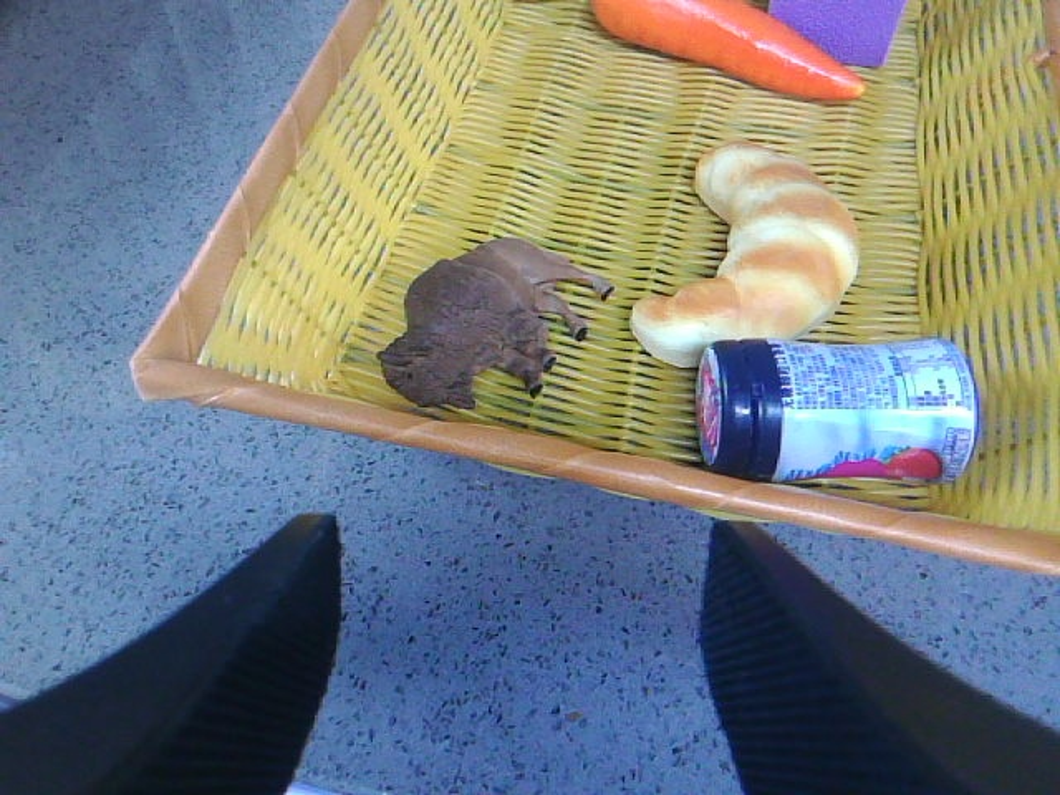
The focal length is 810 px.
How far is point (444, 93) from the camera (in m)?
0.372
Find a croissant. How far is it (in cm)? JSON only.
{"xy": [789, 265], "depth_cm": 29.6}
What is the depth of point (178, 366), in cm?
22.7
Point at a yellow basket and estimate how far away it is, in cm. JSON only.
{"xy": [448, 125], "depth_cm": 37.4}
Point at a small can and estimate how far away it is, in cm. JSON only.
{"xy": [785, 409], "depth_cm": 25.6}
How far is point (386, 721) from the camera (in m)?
0.251
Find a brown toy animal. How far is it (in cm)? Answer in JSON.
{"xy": [476, 305], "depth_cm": 28.8}
